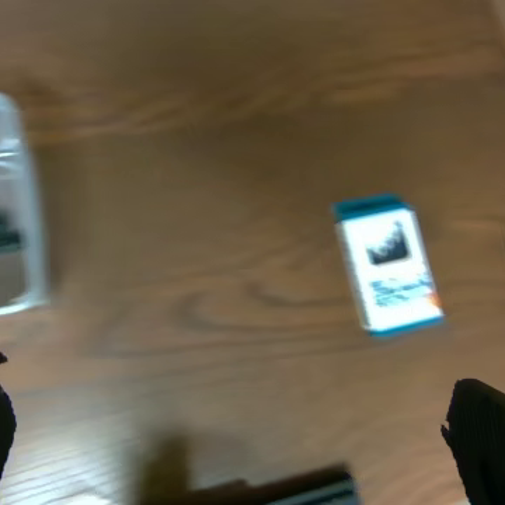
(1) Would the blue-and-white box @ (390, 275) remain out ahead of the end effector after it moves 17 centimetres forward? (yes/no)
Solution: Yes.
(2) Please say if the blue-and-white box is on the left or right of the tool. Use a full sentence.
Solution: To reach the blue-and-white box, the hand has to go right.
